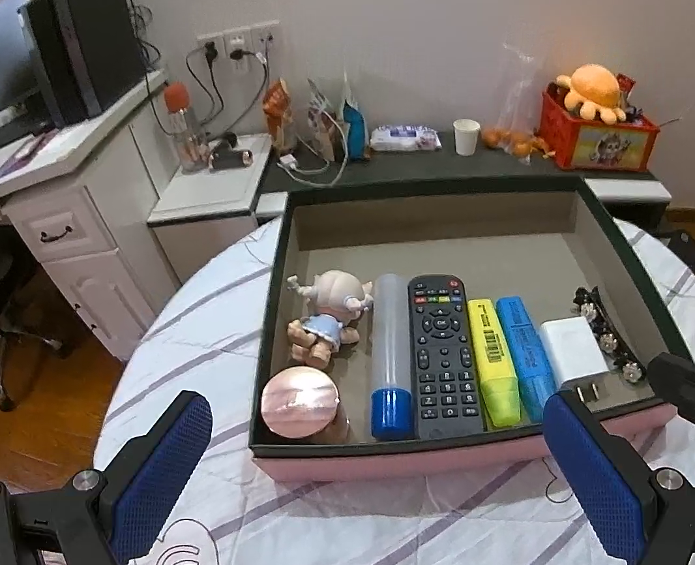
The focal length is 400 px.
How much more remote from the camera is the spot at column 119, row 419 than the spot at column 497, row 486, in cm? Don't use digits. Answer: Six centimetres
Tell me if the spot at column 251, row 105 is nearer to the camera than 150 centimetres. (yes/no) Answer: Yes
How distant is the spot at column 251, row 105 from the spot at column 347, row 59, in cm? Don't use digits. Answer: Thirty-two centimetres
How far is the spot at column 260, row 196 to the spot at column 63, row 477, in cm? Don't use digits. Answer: One hundred six centimetres
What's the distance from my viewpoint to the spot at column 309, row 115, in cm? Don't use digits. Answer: One hundred eight centimetres
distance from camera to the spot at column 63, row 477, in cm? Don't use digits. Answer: Ninety centimetres
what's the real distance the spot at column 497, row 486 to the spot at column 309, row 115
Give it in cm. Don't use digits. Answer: One hundred eight centimetres
